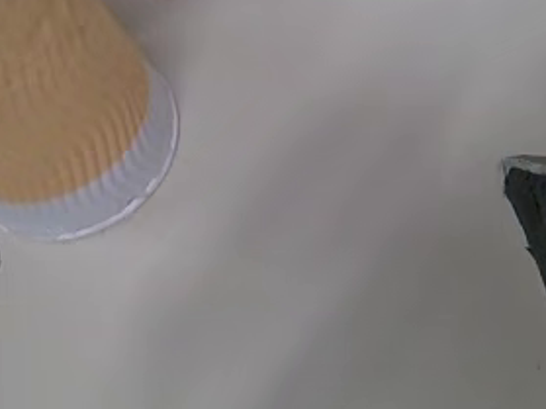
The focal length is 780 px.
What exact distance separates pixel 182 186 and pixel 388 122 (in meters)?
0.06

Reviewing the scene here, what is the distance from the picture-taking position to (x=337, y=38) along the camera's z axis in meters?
0.24

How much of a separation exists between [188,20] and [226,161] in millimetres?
57

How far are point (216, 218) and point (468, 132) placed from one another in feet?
0.23

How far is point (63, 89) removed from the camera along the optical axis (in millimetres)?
193

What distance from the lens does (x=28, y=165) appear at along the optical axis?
0.665 feet

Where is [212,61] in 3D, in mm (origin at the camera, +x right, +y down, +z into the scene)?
(-19, -44, 235)

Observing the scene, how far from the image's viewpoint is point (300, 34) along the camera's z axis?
0.24m

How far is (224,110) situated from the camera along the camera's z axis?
22.5 cm

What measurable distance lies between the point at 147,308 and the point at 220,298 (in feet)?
0.06

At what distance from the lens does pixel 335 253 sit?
0.20m

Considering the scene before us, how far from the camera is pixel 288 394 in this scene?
0.593 ft

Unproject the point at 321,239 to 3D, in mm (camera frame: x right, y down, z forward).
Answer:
(12, 9, 201)

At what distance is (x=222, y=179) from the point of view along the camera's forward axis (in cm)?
21.3

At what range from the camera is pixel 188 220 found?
207 millimetres

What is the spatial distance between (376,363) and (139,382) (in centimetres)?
5.6

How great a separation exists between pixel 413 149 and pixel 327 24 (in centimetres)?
5.3

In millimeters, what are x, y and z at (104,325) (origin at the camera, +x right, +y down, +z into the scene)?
(-42, 31, 192)
